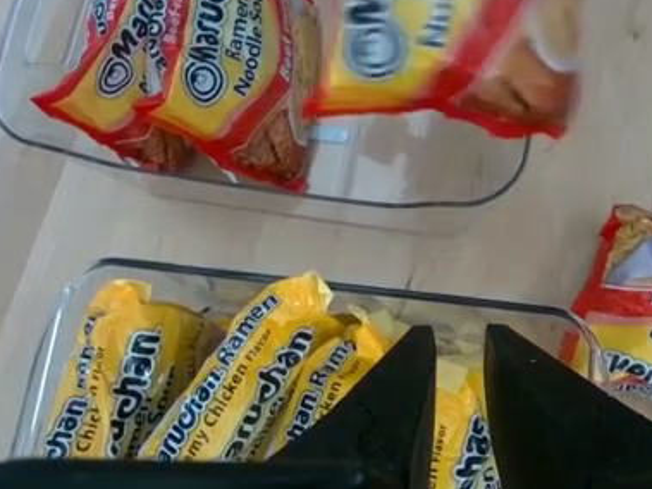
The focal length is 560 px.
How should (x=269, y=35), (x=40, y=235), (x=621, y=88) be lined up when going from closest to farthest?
(x=269, y=35), (x=621, y=88), (x=40, y=235)

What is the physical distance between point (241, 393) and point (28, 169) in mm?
251

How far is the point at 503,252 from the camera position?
0.336 m

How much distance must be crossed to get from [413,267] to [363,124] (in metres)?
0.101

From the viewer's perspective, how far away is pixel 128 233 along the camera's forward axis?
0.375m

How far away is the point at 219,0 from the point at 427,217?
16.9 cm

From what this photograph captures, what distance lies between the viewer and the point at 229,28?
29.9 centimetres

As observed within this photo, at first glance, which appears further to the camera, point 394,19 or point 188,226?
point 188,226

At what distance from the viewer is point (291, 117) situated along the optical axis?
1.099ft

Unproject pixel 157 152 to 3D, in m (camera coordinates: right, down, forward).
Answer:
(-0.095, -0.053, 0.336)

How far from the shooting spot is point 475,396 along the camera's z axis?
22.4 cm

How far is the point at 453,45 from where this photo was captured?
191mm

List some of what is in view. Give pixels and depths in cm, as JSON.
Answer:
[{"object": "yellow packets", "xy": [219, 389], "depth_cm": 23.7}]

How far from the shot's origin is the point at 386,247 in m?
0.348

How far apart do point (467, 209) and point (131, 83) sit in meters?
0.202

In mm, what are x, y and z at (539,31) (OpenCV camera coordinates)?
(77, -77, 193)

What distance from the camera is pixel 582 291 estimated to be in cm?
30.6

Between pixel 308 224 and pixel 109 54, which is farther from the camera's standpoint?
pixel 308 224
